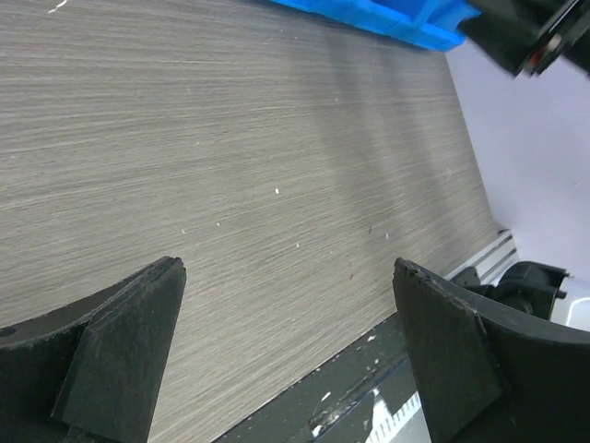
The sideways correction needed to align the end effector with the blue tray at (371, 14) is 11 cm right.
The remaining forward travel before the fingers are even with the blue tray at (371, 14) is 43 cm.
